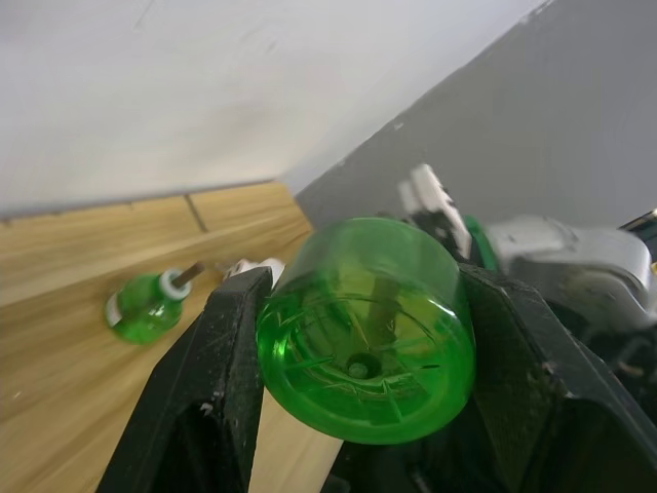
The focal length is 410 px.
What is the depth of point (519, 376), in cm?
6.4
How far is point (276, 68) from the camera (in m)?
0.329
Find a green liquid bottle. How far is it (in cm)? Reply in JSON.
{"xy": [368, 330], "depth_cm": 7.7}
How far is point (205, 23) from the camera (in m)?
0.231
